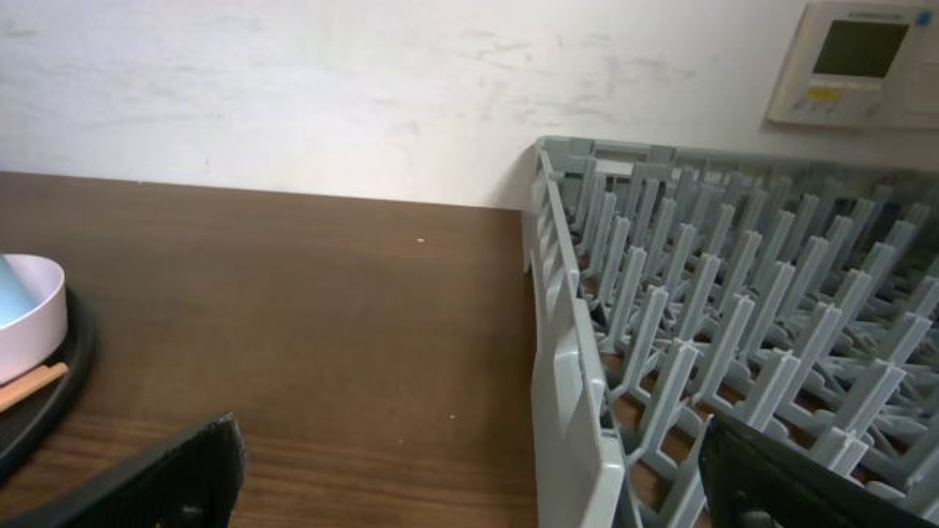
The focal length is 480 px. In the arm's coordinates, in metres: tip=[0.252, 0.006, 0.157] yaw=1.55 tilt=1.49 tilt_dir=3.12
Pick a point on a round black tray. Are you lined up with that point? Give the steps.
Round black tray: pixel (31, 418)
Where the gripper would land if it went straight down: below the image
Gap right in the image ≈ -0.257 m
Gap up in the image ≈ 0.136 m
Image right, in the arm's axes = (cos(yaw), sin(yaw)) = (cos(1.55), sin(1.55)) = (0.021, 1.000)
Image up, in the arm's axes = (-sin(yaw), cos(yaw)) = (-1.000, 0.021)
Move = gap right * image right + gap up * image up = -0.257 * (0.021, 1.000) + 0.136 * (-1.000, 0.021) = (-0.141, -0.254) m
Target = tip + move = (0.252, 0.006) + (-0.141, -0.254) = (0.111, -0.248) m
Length of the move = sqrt((-0.141)^2 + (-0.254)^2) = 0.291 m
Lined up (within 0.02 m)? 0.291 >= 0.02, so no
